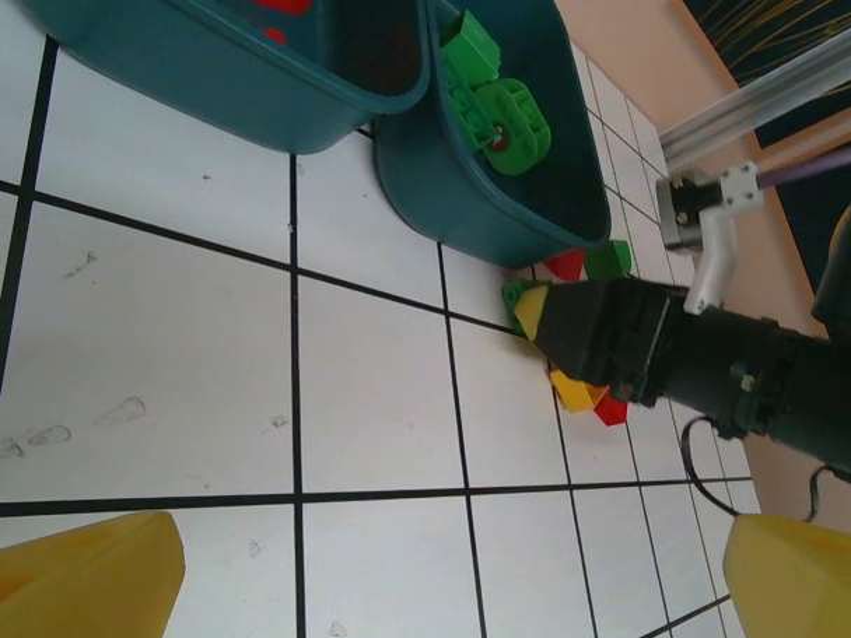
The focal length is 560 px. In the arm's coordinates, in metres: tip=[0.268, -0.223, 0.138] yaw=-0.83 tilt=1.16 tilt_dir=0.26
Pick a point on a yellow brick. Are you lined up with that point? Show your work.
Yellow brick: pixel (573, 393)
Where the gripper would land if lowered vertically: (151, 578)
Error right in the image: about 0.234 m
Error up in the image: about 0.127 m
Image right, in the arm's axes = (cos(yaw), sin(yaw)) = (cos(-0.83), sin(-0.83)) = (0.675, -0.738)
Image up, in the arm's axes = (-sin(yaw), cos(yaw)) = (0.738, 0.675)
Move = error right * image right + error up * image up = 0.234 * (0.675, -0.738) + 0.127 * (0.738, 0.675) = (0.252, -0.087) m
New position = tip + move = (0.268, -0.223) + (0.252, -0.087) = (0.520, -0.310) m
Distance to move = sqrt(0.252^2 + (-0.087)^2) = 0.267 m
Lined up (within 0.02 m)? 0.267 >= 0.02, so no
